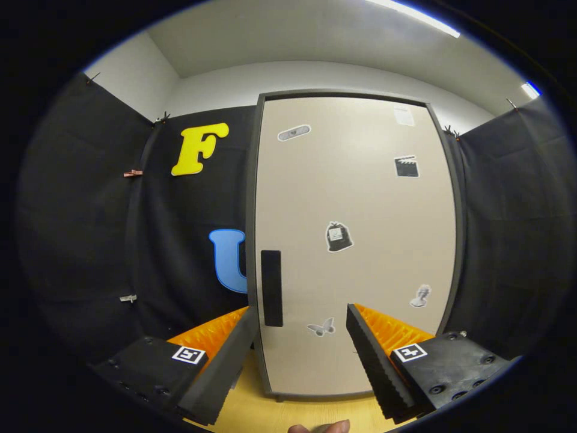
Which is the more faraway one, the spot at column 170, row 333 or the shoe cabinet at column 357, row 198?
The spot at column 170, row 333.
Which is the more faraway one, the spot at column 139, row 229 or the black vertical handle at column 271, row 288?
The spot at column 139, row 229.
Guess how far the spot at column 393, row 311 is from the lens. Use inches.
10.8 inches.
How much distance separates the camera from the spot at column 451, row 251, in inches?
10.3 inches.
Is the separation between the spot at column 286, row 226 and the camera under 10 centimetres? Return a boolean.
False
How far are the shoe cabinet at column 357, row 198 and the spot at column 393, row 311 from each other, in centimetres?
24.1 centimetres.
